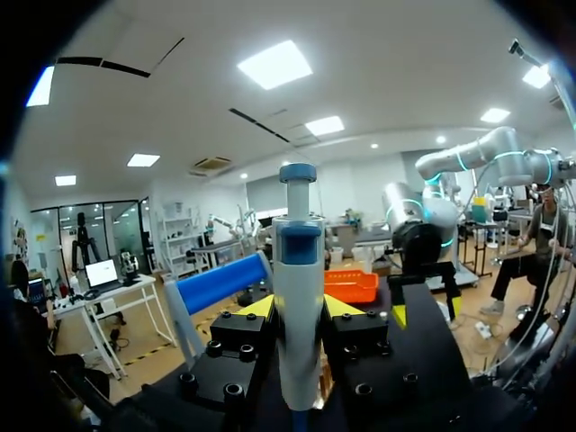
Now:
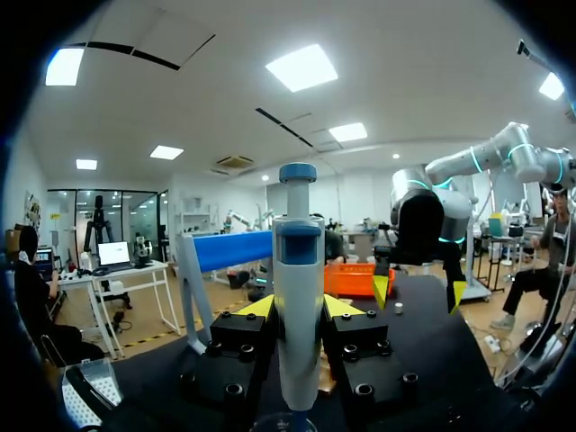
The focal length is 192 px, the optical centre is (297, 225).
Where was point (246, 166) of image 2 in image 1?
[223, 166]
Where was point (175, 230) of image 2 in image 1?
[159, 238]
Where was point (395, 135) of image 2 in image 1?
[373, 125]
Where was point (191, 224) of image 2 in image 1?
[174, 230]
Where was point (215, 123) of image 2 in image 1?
[190, 127]
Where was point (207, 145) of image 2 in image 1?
[183, 149]
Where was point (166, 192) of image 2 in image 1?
[146, 199]
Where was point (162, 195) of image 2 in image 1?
[143, 202]
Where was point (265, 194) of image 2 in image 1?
[245, 193]
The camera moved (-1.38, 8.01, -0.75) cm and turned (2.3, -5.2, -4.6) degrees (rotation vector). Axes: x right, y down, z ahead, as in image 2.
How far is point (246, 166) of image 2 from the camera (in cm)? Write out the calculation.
Match in image 1: (223, 166)
Lens distortion: too large to triangulate
Estimated depth: about 454.8 cm
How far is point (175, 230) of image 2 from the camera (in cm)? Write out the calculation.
Match in image 1: (159, 238)
Lens distortion: too large to triangulate
Estimated depth: about 412.5 cm
